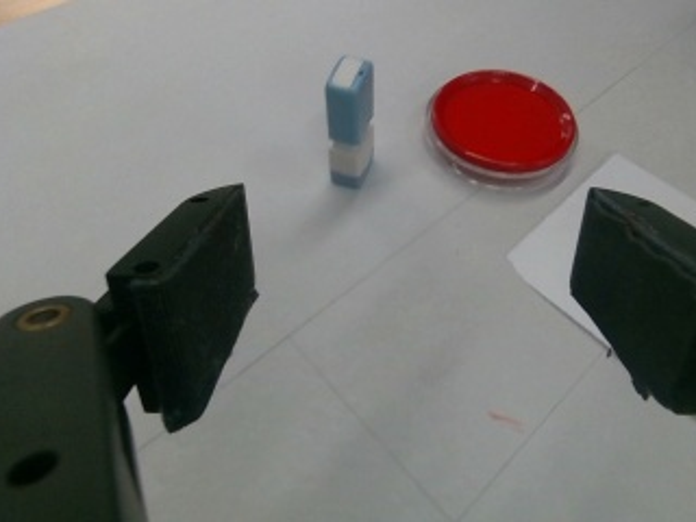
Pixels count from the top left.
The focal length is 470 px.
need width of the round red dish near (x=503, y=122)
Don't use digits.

eight centimetres

